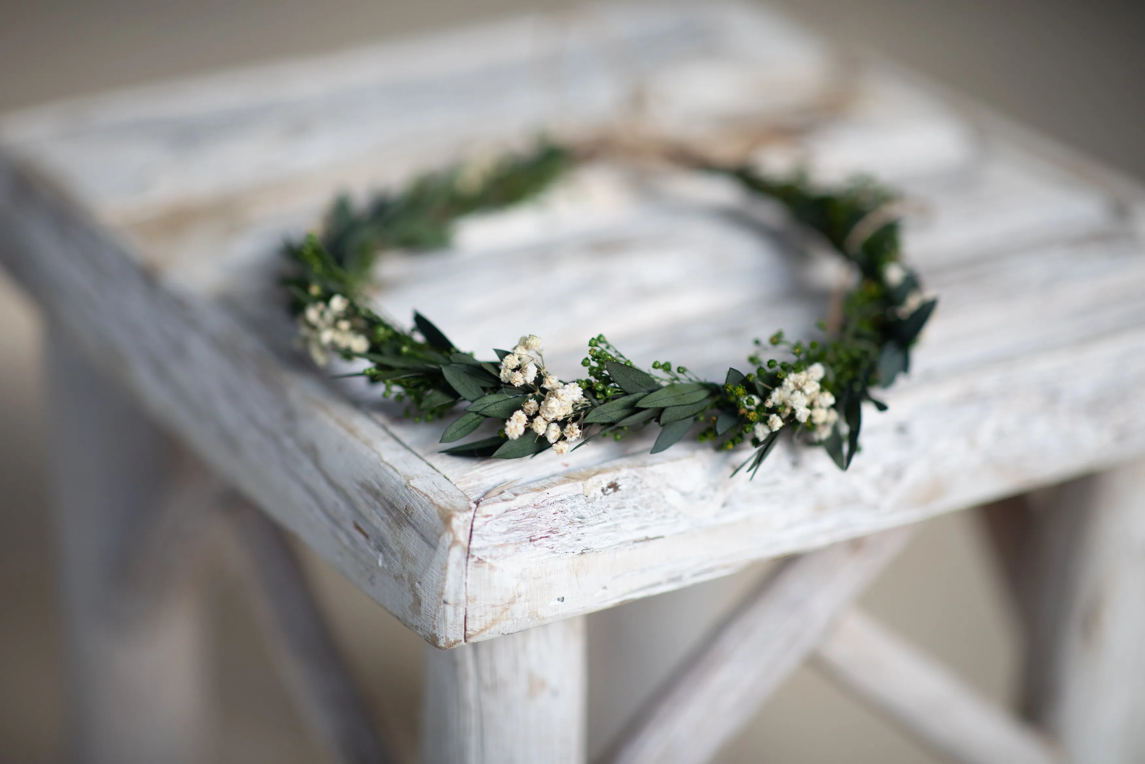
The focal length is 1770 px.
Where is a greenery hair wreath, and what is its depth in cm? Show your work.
Location: (609, 379)
Edge pixels: (293, 301), (907, 347)
Apparent span = sqrt((907 - 293)**2 + (347 - 301)**2) = 616 px
Actual span ~ 18.5 cm
Distance from the camera = focal length * actual span / apparent span = 1770 * 18.5 / 616 = 53.2 cm
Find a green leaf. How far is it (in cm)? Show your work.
Location: (852, 424)
Edge pixels: (849, 466), (854, 391)
Apparent span = sqrt((854 - 849)**2 + (466 - 391)**2) = 75 px
Actual span ~ 2.2 cm
Distance from the camera = focal length * actual span / apparent span = 1770 * 2.2 / 75 = 51.9 cm
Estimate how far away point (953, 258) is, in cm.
63.3
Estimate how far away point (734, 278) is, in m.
0.617
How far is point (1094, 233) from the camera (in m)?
0.650
